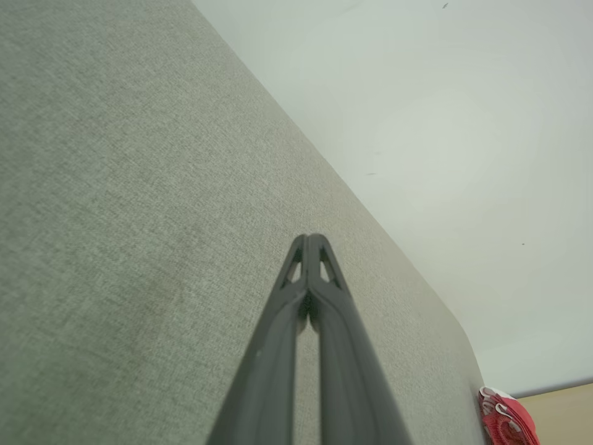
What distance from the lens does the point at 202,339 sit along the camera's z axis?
0.145m

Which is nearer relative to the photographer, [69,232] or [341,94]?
[69,232]

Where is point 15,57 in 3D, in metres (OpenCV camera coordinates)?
(-0.124, -0.072, 0.125)

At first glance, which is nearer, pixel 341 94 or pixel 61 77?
pixel 61 77

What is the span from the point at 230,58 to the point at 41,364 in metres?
0.295

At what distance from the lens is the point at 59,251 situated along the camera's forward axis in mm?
113

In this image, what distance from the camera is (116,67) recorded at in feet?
0.551

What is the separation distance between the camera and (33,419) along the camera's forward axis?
0.090m

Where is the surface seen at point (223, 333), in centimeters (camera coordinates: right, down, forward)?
(-3.7, 5.7, 15.6)

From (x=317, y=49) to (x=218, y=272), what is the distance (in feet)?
1.333

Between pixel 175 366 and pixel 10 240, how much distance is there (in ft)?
0.256

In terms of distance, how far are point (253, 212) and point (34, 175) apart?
0.121m

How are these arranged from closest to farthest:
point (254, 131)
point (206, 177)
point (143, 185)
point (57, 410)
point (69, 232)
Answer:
point (57, 410) → point (69, 232) → point (143, 185) → point (206, 177) → point (254, 131)

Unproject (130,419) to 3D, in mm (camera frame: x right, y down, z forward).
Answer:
(-61, 73, 111)

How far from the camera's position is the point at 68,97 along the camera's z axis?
137 mm

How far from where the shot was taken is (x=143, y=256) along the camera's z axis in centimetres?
13.7

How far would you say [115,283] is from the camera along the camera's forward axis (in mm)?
124

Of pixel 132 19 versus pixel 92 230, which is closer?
pixel 92 230

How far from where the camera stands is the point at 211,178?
0.192 metres

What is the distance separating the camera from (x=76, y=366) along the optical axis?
10.4 cm

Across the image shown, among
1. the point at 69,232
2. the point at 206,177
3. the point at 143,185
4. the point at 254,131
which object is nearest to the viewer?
the point at 69,232

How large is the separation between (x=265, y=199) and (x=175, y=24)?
0.539ft

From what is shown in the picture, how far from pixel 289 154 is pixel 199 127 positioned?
0.393 ft
